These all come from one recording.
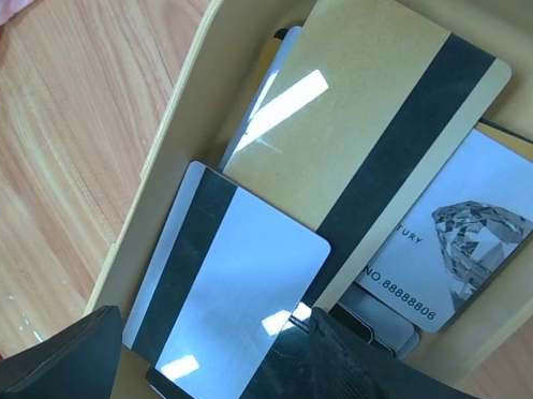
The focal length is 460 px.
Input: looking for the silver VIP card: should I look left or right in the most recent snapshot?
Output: right
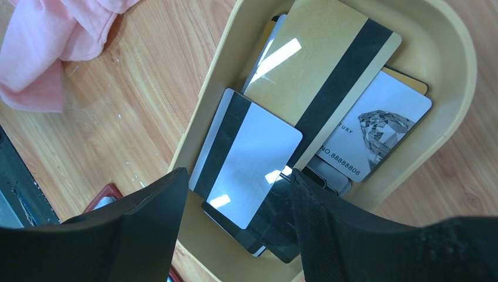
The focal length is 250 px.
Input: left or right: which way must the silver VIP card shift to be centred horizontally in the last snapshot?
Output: left
